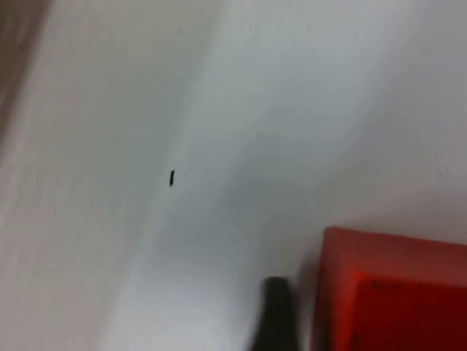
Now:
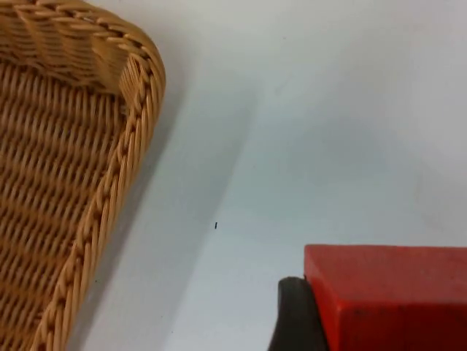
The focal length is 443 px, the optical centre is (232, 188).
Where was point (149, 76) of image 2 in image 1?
out of view
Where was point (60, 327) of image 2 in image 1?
out of view
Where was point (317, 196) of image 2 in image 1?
[387, 111]
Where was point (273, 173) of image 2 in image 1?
[288, 61]
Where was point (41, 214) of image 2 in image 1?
out of view
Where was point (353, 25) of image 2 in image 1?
out of view
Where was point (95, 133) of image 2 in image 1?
out of view
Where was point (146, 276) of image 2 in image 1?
[22, 288]
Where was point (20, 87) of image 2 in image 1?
out of view
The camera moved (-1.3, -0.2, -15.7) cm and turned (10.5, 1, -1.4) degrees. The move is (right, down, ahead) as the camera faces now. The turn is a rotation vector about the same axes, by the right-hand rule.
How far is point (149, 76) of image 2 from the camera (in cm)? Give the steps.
Match in image 1: out of view, so can't triangulate
Estimated depth ≈ 23.5 cm
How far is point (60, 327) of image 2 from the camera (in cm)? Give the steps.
Match in image 1: out of view, so can't triangulate
Estimated depth ≈ 22.5 cm
